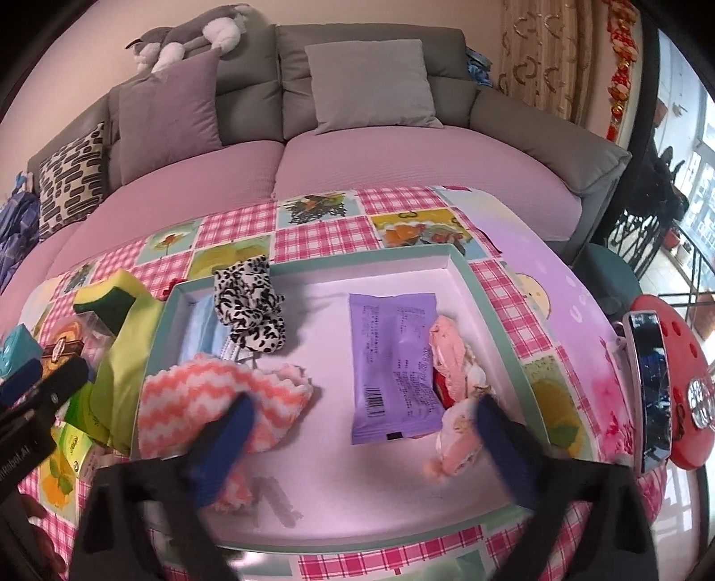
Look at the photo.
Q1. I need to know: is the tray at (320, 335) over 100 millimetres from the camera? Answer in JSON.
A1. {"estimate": true}

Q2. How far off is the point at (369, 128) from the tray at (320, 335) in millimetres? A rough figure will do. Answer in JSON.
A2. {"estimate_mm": 731}

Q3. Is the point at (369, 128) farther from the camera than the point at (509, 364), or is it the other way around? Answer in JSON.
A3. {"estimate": "point at (369, 128)"}

